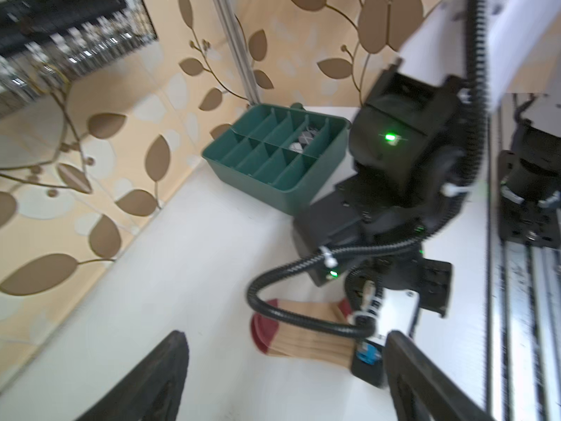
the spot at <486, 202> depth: 15.9in
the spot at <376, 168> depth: 7.4in
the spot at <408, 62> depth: 6.6in
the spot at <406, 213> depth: 7.4in
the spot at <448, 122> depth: 5.6in
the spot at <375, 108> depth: 7.2in
